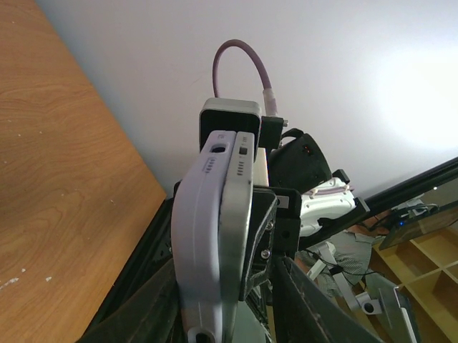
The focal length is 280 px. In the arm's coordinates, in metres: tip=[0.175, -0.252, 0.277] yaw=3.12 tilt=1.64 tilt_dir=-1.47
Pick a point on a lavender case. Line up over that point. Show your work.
Lavender case: at (197, 243)
Spot straight below the gripper: left of the picture
Offset right in the picture ≈ -0.022 m (measured parallel to the ground, though from here the point appears right of the landing spot)
Offset up in the picture ≈ -0.012 m
Picture right, in the arm's axes = (cos(yaw), sin(yaw)) = (cos(3.12), sin(3.12)) = (-1.000, 0.022)
Picture up, in the arm's axes = (-sin(yaw), cos(yaw)) = (-0.022, -1.000)
Move = offset right × picture right + offset up × picture up = -0.022 × (-1.000, 0.022) + (-0.012) × (-0.022, -1.000) = (0.022, 0.012) m
Target = tip + move = (0.175, -0.252) + (0.022, 0.012) = (0.197, -0.240) m
Distance to move = √(0.022² + 0.012²) = 0.025 m
Lined up before moving (within 0.02 m)? 0.025 ≥ 0.02, so no
